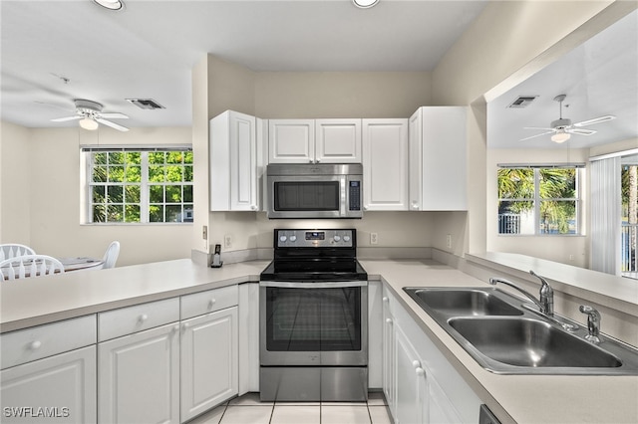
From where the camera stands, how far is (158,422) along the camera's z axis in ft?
5.28

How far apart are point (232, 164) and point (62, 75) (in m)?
2.09

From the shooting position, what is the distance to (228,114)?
2.26m

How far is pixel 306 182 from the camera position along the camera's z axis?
7.98 ft

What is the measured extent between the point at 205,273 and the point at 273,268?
484mm

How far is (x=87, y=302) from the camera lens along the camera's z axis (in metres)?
1.39

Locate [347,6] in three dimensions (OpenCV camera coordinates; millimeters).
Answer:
(180, -1302, 1900)

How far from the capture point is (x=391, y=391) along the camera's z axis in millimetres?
1811

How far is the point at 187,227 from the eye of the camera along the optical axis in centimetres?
479

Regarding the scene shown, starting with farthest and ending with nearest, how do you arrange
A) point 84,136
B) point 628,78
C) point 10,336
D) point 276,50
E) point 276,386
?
point 84,136
point 628,78
point 276,50
point 276,386
point 10,336

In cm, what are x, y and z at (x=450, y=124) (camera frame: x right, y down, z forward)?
(94, -63, 216)

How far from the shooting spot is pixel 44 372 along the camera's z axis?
123cm

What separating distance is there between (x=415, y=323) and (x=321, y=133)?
169 cm

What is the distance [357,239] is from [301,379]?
125cm

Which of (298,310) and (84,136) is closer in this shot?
(298,310)

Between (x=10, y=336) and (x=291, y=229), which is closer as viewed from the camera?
(x=10, y=336)

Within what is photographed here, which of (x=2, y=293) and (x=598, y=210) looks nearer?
(x=2, y=293)

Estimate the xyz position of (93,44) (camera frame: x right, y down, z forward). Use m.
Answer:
(-1.75, -1.30, 2.33)

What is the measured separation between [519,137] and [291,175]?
489 cm

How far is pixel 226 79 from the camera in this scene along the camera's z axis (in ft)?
8.45

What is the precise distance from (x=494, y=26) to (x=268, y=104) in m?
1.82

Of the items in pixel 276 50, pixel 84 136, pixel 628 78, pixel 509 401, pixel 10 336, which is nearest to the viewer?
pixel 509 401

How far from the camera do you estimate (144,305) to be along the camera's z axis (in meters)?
1.55
